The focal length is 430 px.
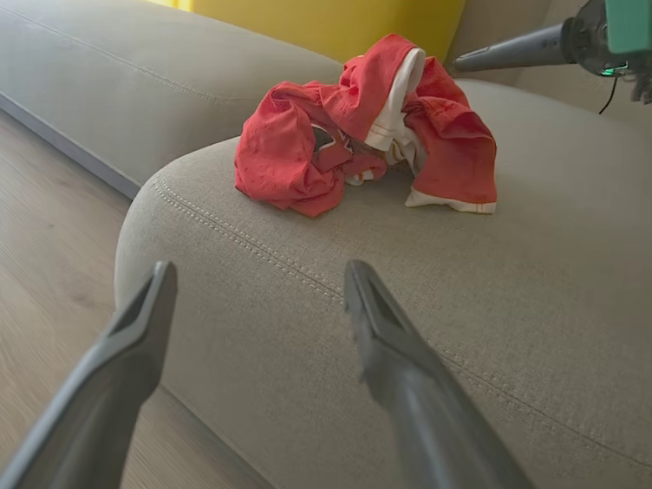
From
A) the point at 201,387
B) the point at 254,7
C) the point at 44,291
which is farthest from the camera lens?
the point at 254,7

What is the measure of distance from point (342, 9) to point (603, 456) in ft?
3.59

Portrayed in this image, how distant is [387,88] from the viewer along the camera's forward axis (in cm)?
35.6

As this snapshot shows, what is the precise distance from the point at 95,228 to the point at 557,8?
1.38 metres

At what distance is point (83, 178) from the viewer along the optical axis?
101.4 cm

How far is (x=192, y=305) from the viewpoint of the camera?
402 millimetres

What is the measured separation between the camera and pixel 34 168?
3.276ft

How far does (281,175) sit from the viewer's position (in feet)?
1.22

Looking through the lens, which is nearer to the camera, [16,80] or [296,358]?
[296,358]

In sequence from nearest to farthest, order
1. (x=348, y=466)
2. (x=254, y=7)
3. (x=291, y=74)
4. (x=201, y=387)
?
(x=348, y=466), (x=201, y=387), (x=291, y=74), (x=254, y=7)

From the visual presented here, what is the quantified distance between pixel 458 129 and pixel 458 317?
0.17 m

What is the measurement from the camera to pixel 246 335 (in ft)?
1.24

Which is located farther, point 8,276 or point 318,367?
point 8,276

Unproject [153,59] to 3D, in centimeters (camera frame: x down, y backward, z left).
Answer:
(-35.1, -75.1, 32.5)

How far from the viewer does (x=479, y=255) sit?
38.8 cm

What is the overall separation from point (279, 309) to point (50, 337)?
48.6cm

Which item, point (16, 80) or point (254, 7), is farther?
point (254, 7)

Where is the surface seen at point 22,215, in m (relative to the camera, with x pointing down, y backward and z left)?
(-0.062, -0.843, 0.663)

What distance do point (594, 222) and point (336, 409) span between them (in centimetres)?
34.5

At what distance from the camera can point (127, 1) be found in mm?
1143

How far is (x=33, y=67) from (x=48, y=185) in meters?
0.29

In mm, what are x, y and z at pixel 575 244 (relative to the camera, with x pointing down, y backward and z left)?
(0, -433, -236)

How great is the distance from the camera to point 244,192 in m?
0.40
